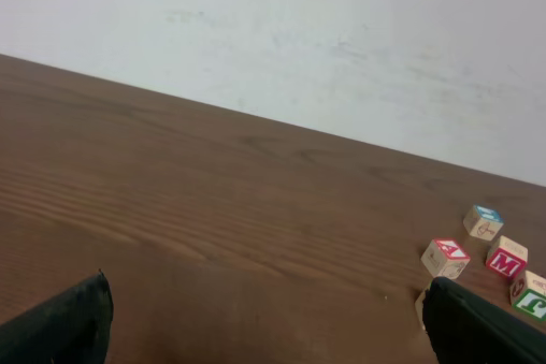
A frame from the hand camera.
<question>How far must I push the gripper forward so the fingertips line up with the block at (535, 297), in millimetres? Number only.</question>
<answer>177</answer>
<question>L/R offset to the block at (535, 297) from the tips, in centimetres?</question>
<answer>right: 26.0</answer>
